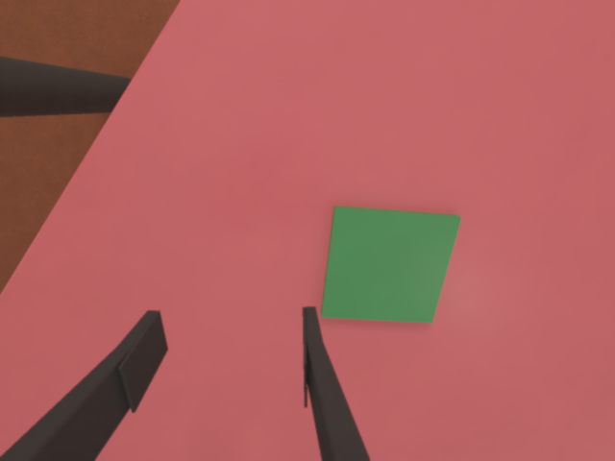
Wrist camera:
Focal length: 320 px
| the tile from gripper fingertips (centimetres) | 11.7 |
| the surface at [66, 389] from gripper fingertips (centimetres) | 20.9 |
| the surface at [323, 330] from gripper fingertips (centimetres) | 11.1 |
